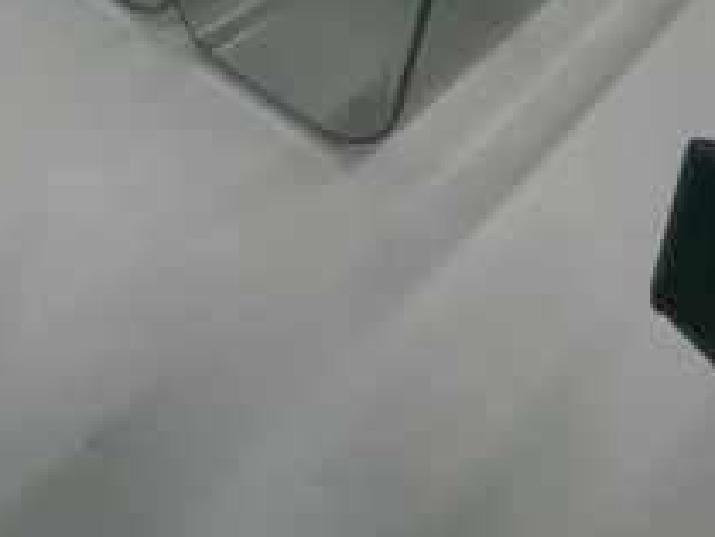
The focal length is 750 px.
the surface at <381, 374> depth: 130 mm
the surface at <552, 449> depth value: 129 mm
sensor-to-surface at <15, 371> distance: 118 mm
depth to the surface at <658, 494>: 128 mm
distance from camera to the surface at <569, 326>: 143 mm
